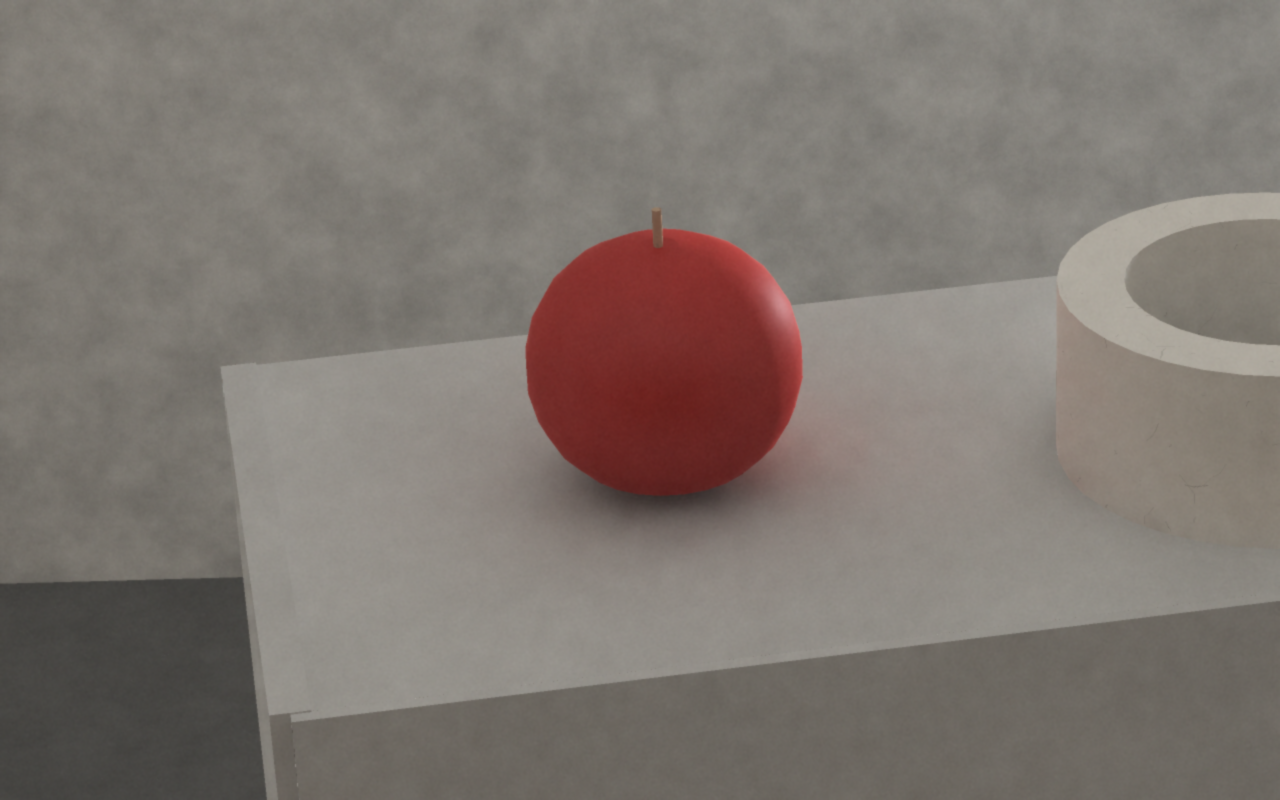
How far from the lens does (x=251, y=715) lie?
11.375 feet

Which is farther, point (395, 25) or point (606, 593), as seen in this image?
point (395, 25)

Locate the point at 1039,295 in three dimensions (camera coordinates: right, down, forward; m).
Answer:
(0.114, -0.030, 1.075)

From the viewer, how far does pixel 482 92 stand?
3461 millimetres

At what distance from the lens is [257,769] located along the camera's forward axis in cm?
338.4

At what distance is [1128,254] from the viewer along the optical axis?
0.984 metres

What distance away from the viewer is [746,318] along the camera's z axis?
947mm

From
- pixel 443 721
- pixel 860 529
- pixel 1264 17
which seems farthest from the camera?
pixel 1264 17

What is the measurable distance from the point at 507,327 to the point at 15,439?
19.44 inches

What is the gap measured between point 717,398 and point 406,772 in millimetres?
124

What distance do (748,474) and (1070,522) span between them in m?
0.087

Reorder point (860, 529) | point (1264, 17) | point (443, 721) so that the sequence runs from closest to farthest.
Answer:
point (443, 721)
point (860, 529)
point (1264, 17)

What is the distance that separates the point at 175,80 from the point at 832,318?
245.8 centimetres

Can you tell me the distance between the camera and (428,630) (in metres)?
0.922

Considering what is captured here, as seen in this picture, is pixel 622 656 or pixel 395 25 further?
pixel 395 25

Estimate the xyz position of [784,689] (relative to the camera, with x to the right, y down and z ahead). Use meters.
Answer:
(0.035, 0.069, 0.905)

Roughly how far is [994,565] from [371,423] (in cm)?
18.5

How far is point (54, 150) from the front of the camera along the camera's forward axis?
3498 millimetres

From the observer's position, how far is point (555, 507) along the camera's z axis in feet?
3.200

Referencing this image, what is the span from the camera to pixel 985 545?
0.947 meters

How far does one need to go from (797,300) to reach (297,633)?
8.661 ft

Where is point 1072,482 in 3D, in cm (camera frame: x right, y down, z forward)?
(11.2, 2.1, 97.5)
